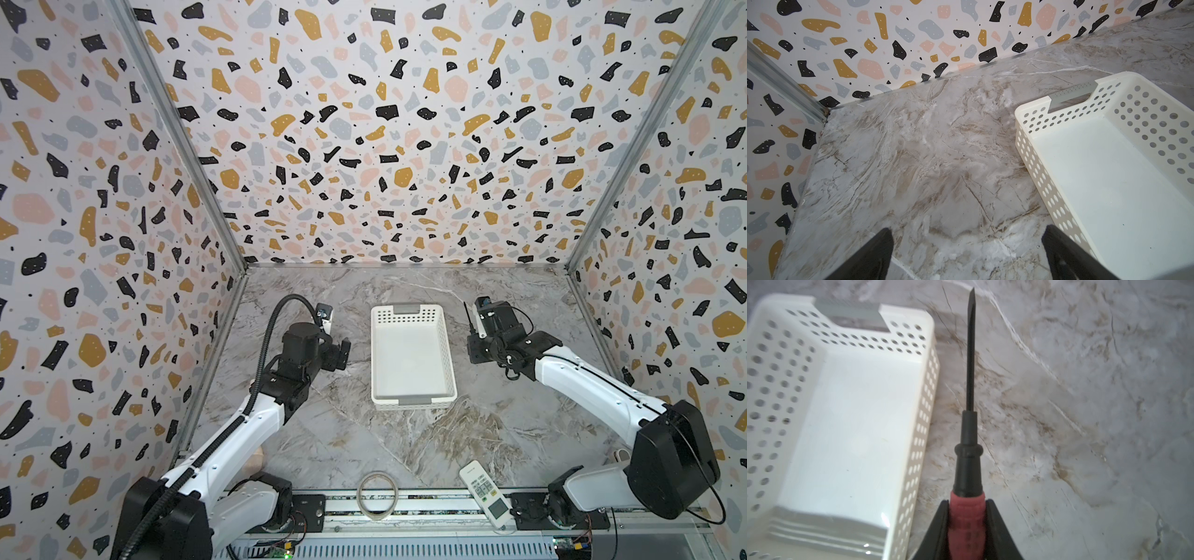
The gap between the jaw tips and the bin at pixel (1037, 157) is about 16.3 cm.
